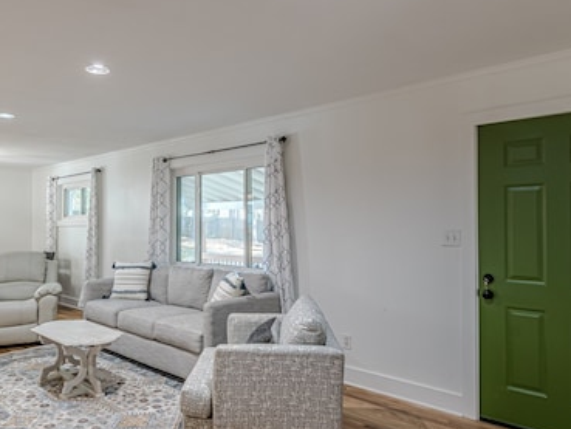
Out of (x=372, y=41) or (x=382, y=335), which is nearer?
(x=372, y=41)

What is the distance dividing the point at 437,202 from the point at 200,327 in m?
2.16

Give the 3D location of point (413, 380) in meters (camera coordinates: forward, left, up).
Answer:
(3.52, -0.99, -1.31)

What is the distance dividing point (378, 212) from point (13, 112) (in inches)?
138

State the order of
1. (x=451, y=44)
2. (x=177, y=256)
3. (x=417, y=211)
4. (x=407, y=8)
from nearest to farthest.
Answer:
(x=407, y=8) < (x=451, y=44) < (x=417, y=211) < (x=177, y=256)

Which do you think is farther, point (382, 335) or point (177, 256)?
point (177, 256)

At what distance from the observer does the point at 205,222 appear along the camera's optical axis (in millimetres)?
5154

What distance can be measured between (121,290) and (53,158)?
3231 millimetres

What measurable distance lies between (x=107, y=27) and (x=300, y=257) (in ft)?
8.58

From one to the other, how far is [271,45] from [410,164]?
5.03ft

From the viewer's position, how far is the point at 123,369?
3.96 metres

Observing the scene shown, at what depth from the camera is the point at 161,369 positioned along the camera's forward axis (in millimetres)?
3835

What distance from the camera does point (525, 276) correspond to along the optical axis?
10.3 ft

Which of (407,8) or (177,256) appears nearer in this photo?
(407,8)

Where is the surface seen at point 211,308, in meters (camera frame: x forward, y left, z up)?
(3.50, 0.62, -0.78)

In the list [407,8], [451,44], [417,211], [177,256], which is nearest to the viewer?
[407,8]

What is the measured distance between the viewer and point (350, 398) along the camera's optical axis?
11.7 feet

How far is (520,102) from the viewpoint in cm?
318

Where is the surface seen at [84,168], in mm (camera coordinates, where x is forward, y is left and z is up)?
(6736, 3266, 745)

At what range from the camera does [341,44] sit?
8.93 feet

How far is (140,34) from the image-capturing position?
2.44 m

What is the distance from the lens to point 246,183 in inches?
185

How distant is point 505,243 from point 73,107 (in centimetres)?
371
